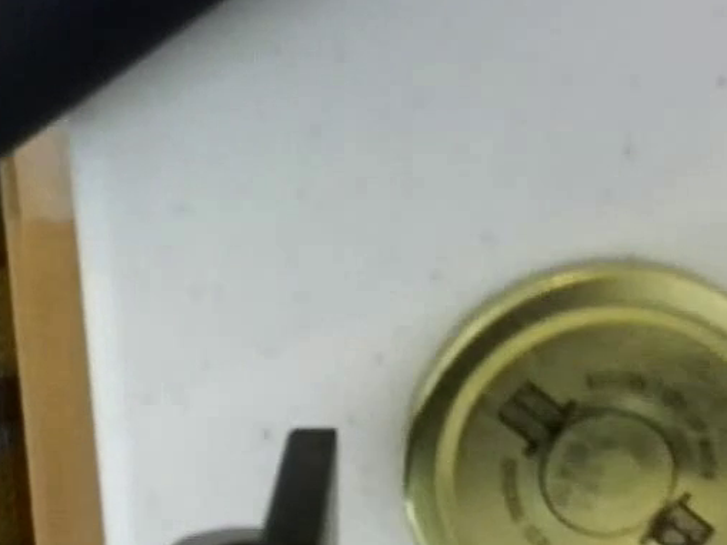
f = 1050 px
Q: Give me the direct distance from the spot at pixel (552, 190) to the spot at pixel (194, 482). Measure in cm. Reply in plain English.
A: Estimated: 8cm.
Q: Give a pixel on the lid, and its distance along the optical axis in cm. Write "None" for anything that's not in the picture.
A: (613, 462), 17cm
